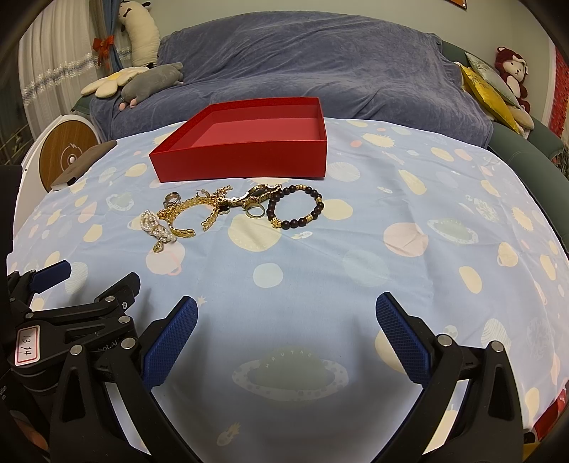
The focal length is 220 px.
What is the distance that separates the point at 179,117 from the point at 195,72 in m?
0.592

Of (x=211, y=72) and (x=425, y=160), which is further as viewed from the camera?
(x=211, y=72)

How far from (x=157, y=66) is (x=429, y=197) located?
191.1cm

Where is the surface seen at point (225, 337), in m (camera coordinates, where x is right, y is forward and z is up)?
(-0.042, 0.139, -0.075)

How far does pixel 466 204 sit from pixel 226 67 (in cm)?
138.1

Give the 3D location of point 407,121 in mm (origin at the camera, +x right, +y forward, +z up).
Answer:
(519, 738, 463)

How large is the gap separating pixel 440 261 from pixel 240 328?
0.189m

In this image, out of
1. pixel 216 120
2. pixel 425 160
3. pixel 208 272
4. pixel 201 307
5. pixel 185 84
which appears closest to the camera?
pixel 201 307

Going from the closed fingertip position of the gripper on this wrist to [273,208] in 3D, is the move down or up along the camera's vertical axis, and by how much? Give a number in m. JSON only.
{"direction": "up", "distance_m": 0.060}

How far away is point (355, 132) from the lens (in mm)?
382

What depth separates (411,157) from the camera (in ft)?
1.030

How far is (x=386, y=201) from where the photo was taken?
0.235 m

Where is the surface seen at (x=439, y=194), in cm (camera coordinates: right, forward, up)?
(21.1, 24.3, 4.9)

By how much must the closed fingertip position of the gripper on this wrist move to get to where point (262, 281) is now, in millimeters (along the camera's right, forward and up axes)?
(-19, 42, -4)

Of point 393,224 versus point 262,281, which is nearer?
point 262,281

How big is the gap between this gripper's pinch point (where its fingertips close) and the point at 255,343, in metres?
0.046

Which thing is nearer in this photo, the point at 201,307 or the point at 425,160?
the point at 201,307

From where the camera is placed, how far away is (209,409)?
100 millimetres

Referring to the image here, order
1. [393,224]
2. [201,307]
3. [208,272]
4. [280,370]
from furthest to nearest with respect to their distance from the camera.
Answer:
[393,224], [208,272], [201,307], [280,370]

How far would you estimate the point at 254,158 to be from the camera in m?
0.249

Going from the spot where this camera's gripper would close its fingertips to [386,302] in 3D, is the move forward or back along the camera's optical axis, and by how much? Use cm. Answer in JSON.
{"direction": "back", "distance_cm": 3.0}

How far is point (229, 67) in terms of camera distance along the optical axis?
1016mm

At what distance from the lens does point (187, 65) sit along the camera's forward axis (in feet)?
3.557

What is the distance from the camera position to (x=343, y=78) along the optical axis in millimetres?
830

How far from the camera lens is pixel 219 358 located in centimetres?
12.7

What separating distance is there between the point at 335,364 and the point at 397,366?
46mm

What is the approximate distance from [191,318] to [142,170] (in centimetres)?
33.4
